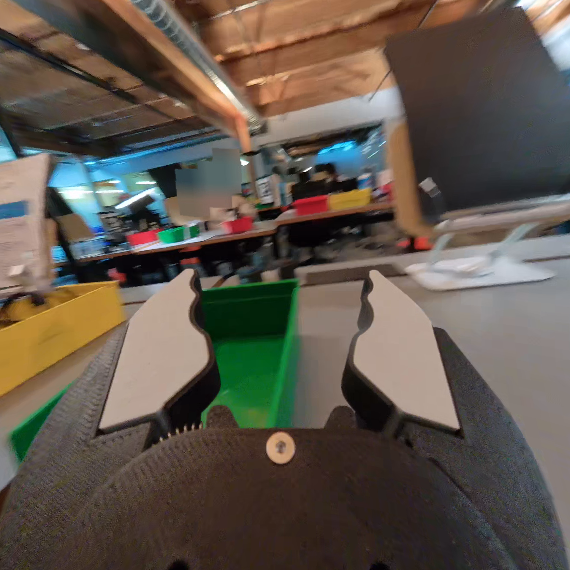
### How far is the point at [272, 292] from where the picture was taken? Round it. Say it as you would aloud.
Forty-one centimetres.

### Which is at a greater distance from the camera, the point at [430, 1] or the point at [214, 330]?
The point at [430, 1].

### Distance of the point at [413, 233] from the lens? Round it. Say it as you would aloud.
Forty-six centimetres.

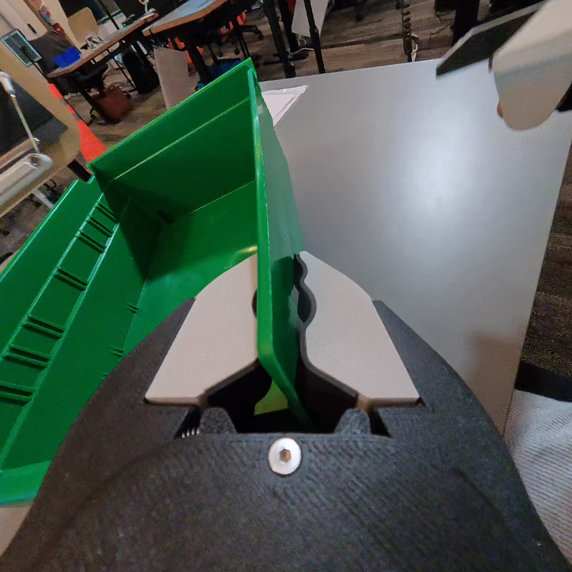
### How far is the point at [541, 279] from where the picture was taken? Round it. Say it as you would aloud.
Eighty-six centimetres.

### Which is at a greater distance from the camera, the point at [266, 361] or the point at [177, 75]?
The point at [177, 75].

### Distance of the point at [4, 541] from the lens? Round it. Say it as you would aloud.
Twenty-three centimetres.

